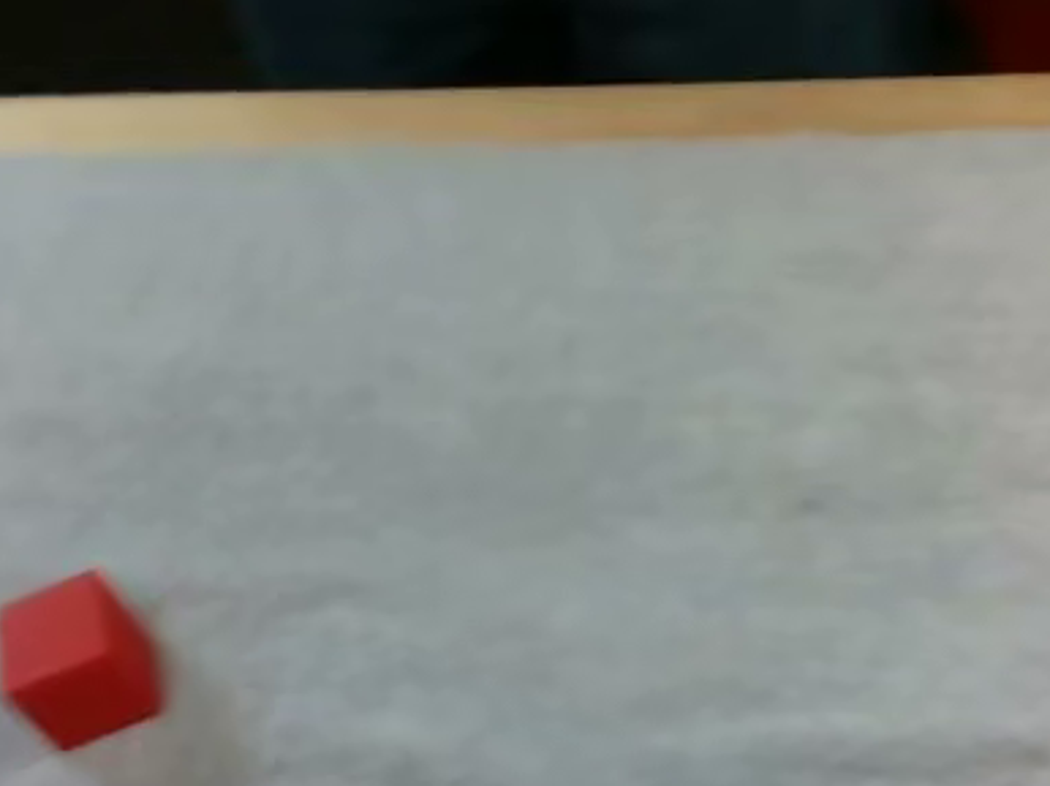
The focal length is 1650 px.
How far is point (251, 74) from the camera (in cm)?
87.1
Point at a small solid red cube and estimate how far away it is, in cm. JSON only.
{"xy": [80, 673], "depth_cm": 55.1}
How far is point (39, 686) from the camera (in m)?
0.550
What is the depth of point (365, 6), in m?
0.782
